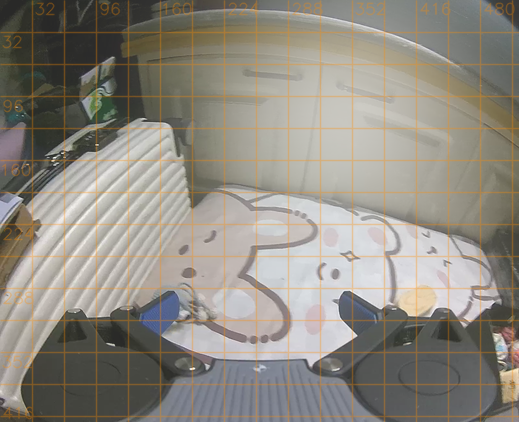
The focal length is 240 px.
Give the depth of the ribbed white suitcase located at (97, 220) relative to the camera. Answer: Around 0.255 m
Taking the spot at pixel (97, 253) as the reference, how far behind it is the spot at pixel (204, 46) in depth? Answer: Around 0.096 m
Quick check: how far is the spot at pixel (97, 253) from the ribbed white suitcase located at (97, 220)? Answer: Around 0.041 m
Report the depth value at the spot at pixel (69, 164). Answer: Around 0.268 m
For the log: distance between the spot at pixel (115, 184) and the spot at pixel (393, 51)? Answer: Around 0.458 m
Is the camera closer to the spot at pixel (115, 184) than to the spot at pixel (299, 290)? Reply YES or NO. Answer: YES
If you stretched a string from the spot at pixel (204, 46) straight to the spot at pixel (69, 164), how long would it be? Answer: Around 0.312 m
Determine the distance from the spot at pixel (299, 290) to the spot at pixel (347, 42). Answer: Around 0.402 m
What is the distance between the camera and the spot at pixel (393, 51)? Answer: Around 0.267 m
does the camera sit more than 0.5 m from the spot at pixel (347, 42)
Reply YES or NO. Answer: NO
